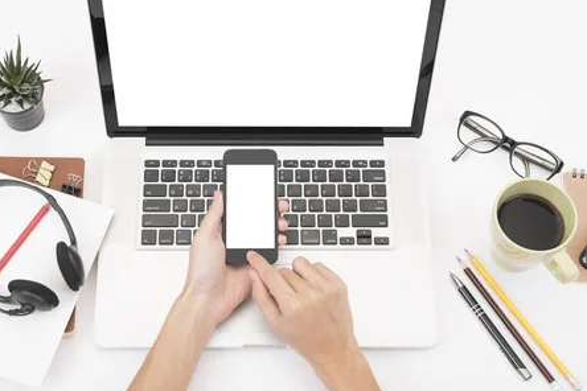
Tell me the distance from the viewpoint to the headphones. (in inches)
approx. 42.2 in

Say the depth of the laptop keyboard. (in inches)
approx. 45.6 in

Work out how far the black pencil @ (513, 330) is from the camera's viewpoint. (in inches)
approx. 44.7 in

the laptop further than 88 in from cam
Yes or no?
no

what is distance between the black pencil @ (513, 330) and the laptop @ (283, 102)
(in inches)
approx. 13.7 in

How far off is the point at (357, 145) from whoever took this picture? (in inches)
approx. 46.6 in

How far is the brown leather notebook @ (13, 169) from me, looking through this camera? (in inches)
approx. 46.6 in

What depth does the camera see the point at (118, 278) at? (in inches)
approx. 44.5 in

